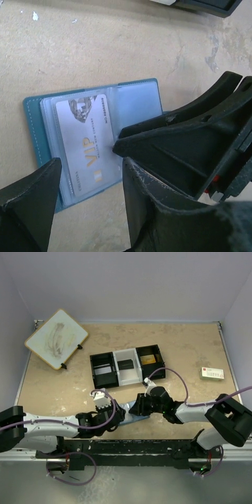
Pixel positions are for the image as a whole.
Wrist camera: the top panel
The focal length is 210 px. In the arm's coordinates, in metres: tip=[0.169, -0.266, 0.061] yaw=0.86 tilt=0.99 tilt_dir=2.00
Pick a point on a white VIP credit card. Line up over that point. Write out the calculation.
White VIP credit card: at (88, 137)
Where the gripper would land: (69, 157)
Offset right in the image ≈ 0.018 m
Offset up in the image ≈ 0.017 m
Image right, in the arm's axes = (cos(yaw), sin(yaw)) = (cos(0.86), sin(0.86)) = (0.652, 0.758)
Image up, in the arm's axes = (-sin(yaw), cos(yaw)) = (-0.758, 0.652)
Move = offset right × image right + offset up × image up = 0.018 × (0.652, 0.758) + 0.017 × (-0.758, 0.652) = (-0.001, 0.025) m
New position = tip + move = (0.169, -0.266) + (-0.001, 0.025) = (0.168, -0.241) m
Length of the move = √((-0.001)² + 0.025²) = 0.025 m
Lined up already (within 0.02 m)? 0.025 ≥ 0.02, so no
